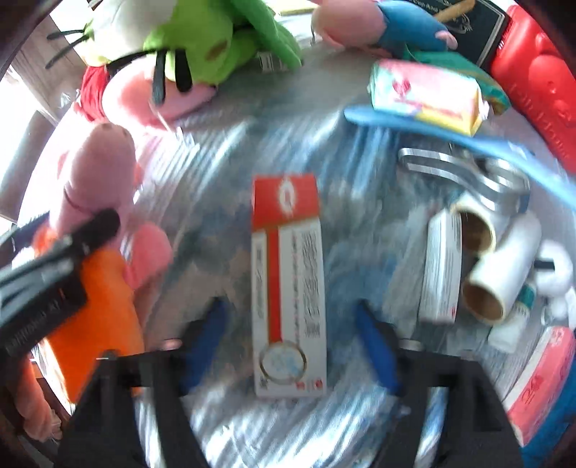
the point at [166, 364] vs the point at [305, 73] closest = The point at [166, 364]
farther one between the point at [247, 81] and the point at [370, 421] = The point at [247, 81]
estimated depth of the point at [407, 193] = 14.5 centimetres
